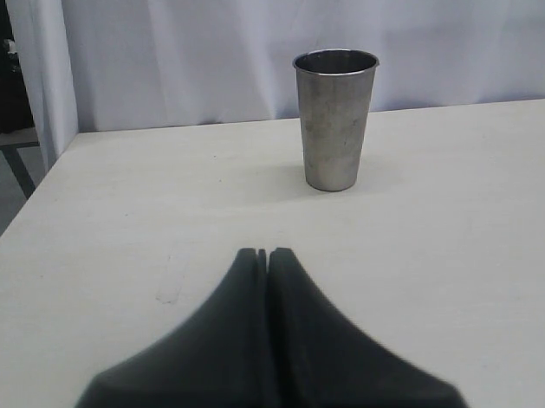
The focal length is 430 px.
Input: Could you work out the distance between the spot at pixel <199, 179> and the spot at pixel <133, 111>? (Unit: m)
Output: 0.205 metres
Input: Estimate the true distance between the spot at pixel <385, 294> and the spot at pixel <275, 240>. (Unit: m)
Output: 0.119 metres
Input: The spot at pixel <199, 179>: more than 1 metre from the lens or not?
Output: no
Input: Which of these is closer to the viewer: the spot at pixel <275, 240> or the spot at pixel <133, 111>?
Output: the spot at pixel <275, 240>
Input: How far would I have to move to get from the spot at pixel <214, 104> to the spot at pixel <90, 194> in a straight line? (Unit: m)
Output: 0.236 metres
